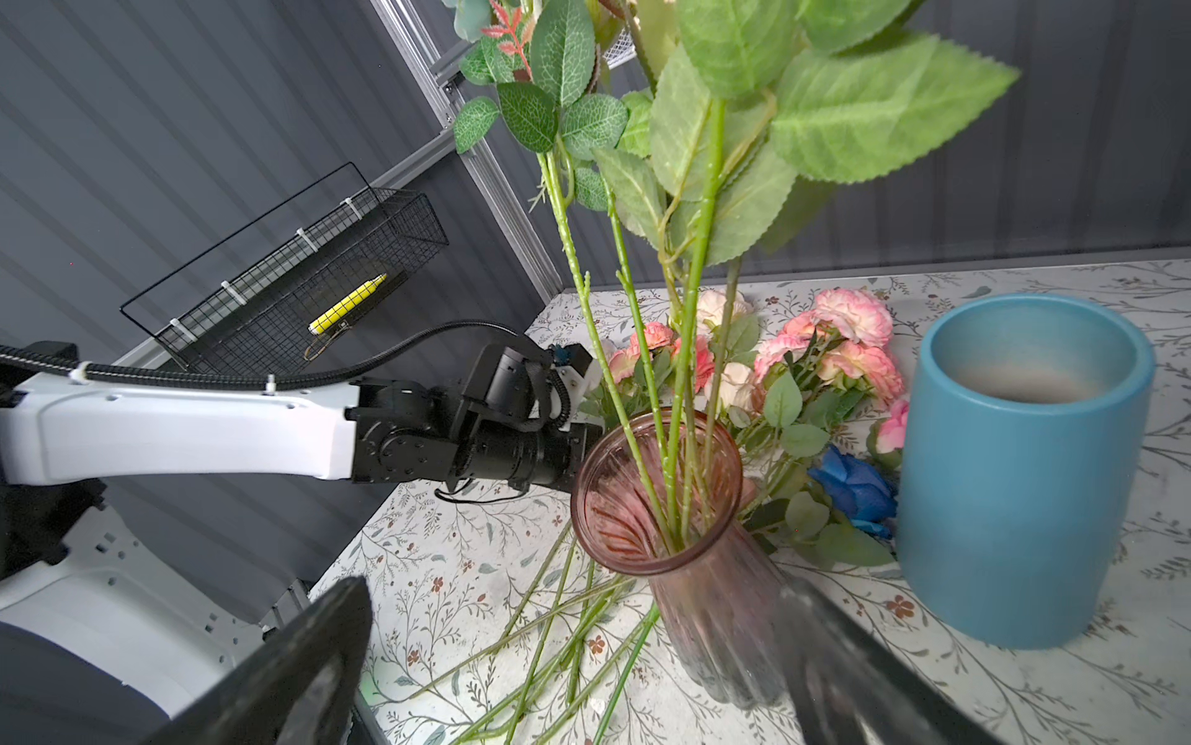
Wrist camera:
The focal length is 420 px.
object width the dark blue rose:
0.039 meters
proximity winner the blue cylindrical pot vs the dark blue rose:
the blue cylindrical pot
